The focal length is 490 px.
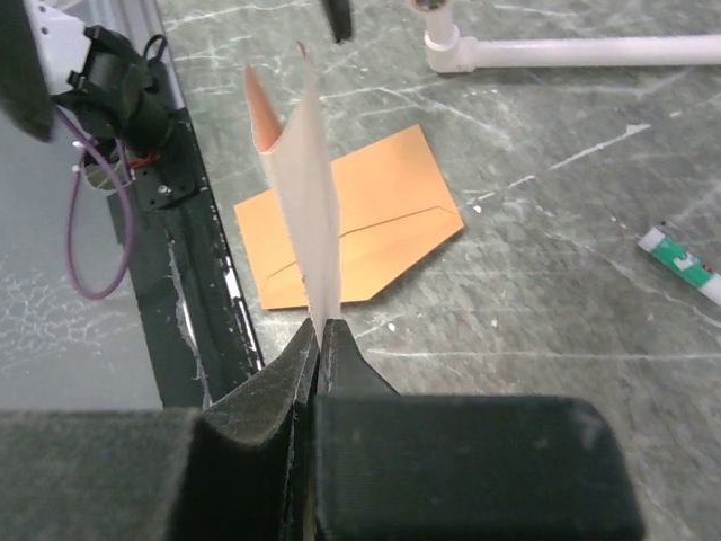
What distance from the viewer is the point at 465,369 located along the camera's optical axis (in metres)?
0.453

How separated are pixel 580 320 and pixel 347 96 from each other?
1.093ft

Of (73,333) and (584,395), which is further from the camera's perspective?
(73,333)

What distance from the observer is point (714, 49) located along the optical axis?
1.464ft

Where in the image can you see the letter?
(301, 192)

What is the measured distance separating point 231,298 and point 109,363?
15.7cm

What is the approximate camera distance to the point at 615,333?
434 mm

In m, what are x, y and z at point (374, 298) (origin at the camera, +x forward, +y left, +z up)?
(0.486, -0.013, -0.027)

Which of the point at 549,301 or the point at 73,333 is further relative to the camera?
the point at 73,333

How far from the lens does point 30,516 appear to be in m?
0.029

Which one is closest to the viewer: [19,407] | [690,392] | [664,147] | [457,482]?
[457,482]

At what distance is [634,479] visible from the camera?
1.335ft

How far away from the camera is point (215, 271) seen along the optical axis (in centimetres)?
52.8

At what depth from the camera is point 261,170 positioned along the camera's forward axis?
0.544 metres

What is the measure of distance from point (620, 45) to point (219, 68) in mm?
437

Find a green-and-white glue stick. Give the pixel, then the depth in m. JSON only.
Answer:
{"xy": [688, 266], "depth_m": 0.416}

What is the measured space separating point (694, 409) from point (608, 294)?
11.3cm

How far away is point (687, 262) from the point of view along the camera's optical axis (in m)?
0.416

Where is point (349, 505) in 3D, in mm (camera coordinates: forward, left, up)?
(30, 1, -14)
